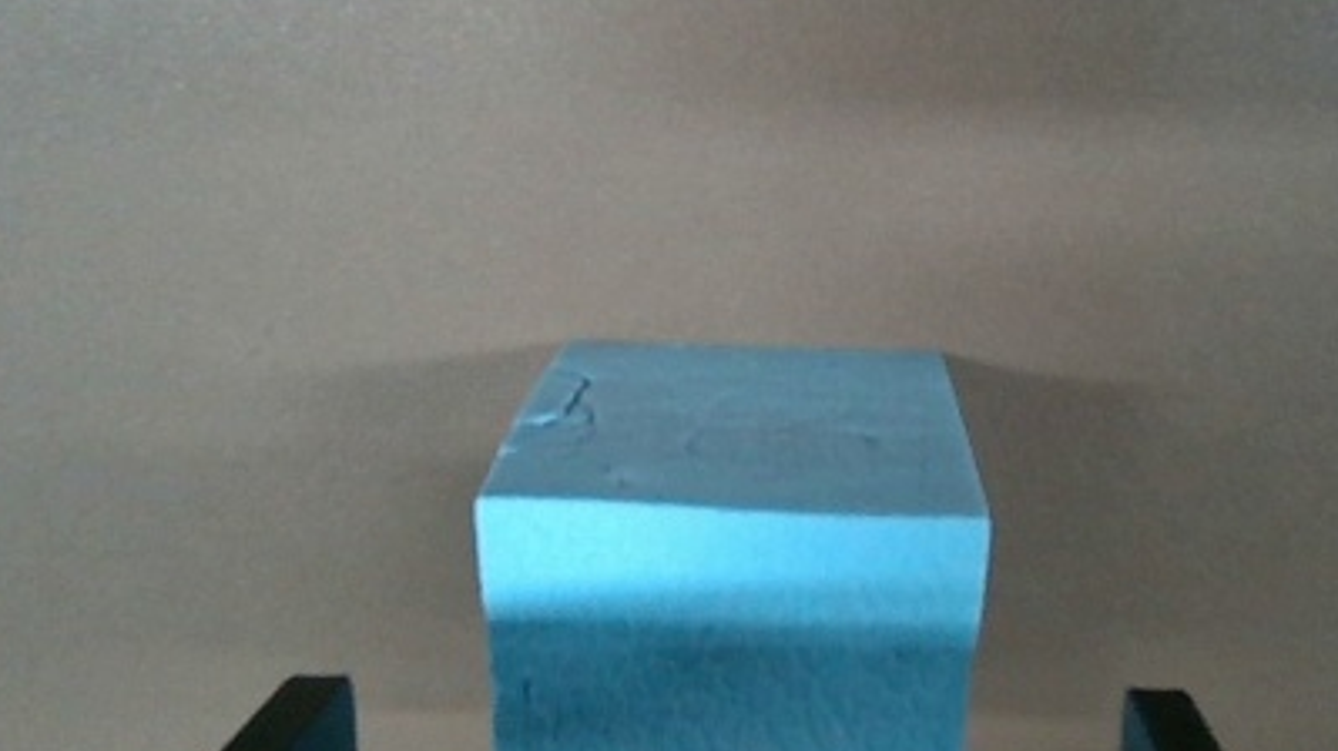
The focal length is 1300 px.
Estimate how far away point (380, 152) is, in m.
0.195
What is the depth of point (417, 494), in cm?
20.9
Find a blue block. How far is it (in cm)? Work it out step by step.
Pixel: (729, 638)
Endpoints: (486, 638), (972, 655)
Apparent size = sqrt((972 - 486)^2 + (655 - 638)^2) = 486 px
Physical size: about 5.4 cm
Distance from the camera = focal length * physical size / apparent size = 1300 * 5.4 / 486 = 14.4 cm
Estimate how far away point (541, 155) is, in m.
0.196
